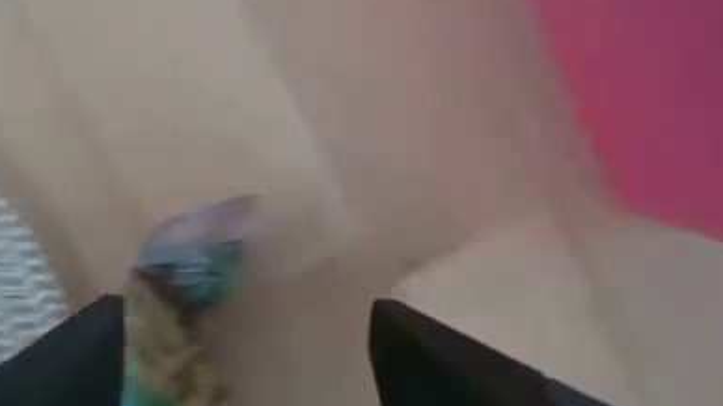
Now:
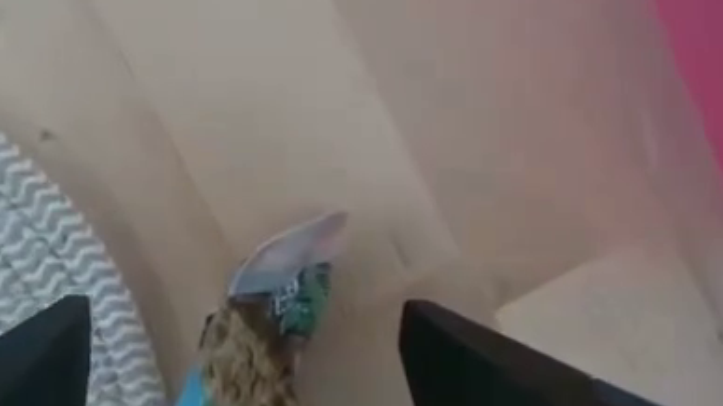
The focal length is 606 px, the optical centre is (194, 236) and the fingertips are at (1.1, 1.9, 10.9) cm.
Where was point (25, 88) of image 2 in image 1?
out of view
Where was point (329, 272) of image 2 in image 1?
[240, 249]
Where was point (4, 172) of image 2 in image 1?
out of view
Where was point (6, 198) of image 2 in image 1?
out of view
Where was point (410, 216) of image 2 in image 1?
[318, 201]
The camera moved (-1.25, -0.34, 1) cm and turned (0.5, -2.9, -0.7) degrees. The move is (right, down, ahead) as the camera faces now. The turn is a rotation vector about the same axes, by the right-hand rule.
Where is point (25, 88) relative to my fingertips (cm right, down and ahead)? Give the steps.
In image 1: out of view, so can't triangulate
Estimated depth ≈ 14.9 cm
Right of the camera = (x - centre x) * depth / focal length = (25 - 194) * 14.9 / 606 = -4.2 cm
Down from the camera = (y - centre y) * depth / focal length = (88 - 236) * 14.9 / 606 = -3.6 cm
From the fingertips = (right, down, depth) - fingertips = (-4.2, -3.6, 14.9) - (1.1, 1.9, 10.9) = (-5.3, -5.5, 4.0) cm
Between the fingers? no
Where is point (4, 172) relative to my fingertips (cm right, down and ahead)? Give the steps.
In image 1: out of view, so can't triangulate
Estimated depth ≈ 14.4 cm
Right of the camera = (x - centre x) * depth / focal length = (4 - 194) * 14.4 / 606 = -4.5 cm
Down from the camera = (y - centre y) * depth / focal length = (172 - 236) * 14.4 / 606 = -1.5 cm
From the fingertips = (right, down, depth) - fingertips = (-4.5, -1.5, 14.4) - (1.1, 1.9, 10.9) = (-5.6, -3.4, 3.5) cm
Between the fingers? no
